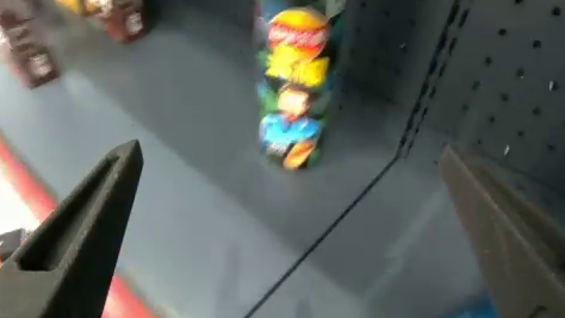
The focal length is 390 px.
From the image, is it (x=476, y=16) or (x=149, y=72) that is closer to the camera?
(x=476, y=16)

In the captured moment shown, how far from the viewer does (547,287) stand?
0.076 metres

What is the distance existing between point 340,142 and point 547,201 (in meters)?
0.207

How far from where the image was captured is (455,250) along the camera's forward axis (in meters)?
0.373

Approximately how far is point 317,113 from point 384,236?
13.5cm

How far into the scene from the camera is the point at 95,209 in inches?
3.42

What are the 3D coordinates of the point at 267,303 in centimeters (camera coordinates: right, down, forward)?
(-1.3, 12.2, 32.8)

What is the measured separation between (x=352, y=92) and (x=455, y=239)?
18.7 centimetres

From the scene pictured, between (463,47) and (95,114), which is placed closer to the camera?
(463,47)

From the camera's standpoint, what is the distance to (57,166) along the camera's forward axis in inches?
16.28

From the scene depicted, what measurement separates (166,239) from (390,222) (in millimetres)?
218

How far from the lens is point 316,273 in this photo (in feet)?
1.145

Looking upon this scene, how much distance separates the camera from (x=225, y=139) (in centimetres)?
45.2

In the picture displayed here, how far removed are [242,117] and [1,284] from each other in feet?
1.365

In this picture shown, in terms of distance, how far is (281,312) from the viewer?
323 mm

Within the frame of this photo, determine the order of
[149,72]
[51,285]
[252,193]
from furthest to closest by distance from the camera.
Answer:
[149,72], [252,193], [51,285]

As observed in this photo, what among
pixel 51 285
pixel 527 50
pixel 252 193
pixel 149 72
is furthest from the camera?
pixel 149 72

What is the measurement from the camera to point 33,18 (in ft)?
1.452

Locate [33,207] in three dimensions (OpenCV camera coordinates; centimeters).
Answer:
(-25.5, 5.0, 38.9)

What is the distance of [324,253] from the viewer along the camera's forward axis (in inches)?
14.31

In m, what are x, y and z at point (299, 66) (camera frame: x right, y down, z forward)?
(0.014, -0.076, 0.323)

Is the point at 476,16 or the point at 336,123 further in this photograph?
the point at 336,123

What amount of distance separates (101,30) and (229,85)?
23.3cm
